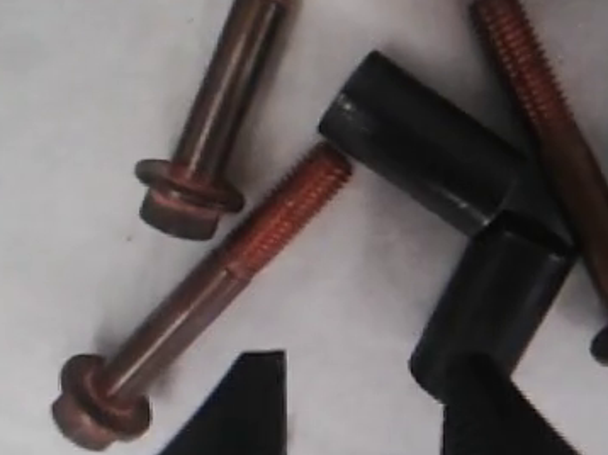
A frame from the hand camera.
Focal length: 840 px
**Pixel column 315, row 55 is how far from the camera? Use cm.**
About 14.7 cm

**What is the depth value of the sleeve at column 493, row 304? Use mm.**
About 136 mm

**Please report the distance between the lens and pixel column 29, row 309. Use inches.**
About 6.7 in

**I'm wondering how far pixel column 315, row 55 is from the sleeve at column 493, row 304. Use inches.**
About 2.1 in

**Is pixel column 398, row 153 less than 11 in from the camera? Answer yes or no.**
Yes

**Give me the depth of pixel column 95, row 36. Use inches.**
About 6.1 in

